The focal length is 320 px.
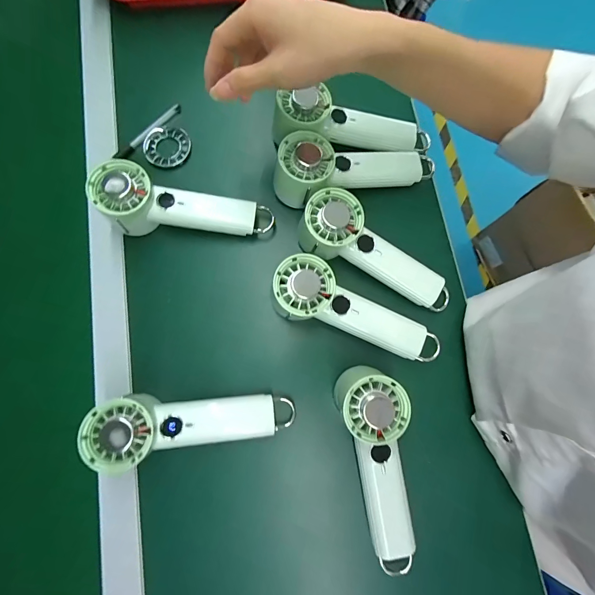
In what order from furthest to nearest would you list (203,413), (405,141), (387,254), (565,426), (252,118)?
(252,118) > (405,141) > (387,254) > (203,413) > (565,426)

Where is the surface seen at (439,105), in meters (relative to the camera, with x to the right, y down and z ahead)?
(0.140, -0.190, 0.321)

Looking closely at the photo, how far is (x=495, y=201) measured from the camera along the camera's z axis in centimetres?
101.1

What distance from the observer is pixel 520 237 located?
3.121ft

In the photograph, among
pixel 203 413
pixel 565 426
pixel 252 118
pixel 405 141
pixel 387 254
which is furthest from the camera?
pixel 252 118

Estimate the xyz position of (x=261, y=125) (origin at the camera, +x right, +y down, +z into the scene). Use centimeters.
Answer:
(-5.2, -24.6, 46.3)

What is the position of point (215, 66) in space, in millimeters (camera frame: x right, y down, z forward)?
(-76, -214, 300)

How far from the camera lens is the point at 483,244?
1104 millimetres

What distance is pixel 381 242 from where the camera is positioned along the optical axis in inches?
14.45

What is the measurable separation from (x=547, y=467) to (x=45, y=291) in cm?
60.2

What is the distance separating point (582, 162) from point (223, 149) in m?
0.418

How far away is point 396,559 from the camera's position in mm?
316

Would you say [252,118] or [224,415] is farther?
[252,118]

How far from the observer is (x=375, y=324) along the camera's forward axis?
1.150 ft

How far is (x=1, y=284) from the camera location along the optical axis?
41.8cm

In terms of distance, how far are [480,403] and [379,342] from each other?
0.385 ft

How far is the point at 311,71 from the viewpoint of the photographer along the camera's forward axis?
270mm

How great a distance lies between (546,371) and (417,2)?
838mm

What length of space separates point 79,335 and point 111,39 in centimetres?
41.2

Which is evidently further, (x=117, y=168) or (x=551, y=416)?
(x=117, y=168)

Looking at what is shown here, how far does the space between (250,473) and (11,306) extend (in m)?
0.398

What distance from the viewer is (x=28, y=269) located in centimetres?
44.3

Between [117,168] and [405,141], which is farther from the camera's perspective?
[405,141]
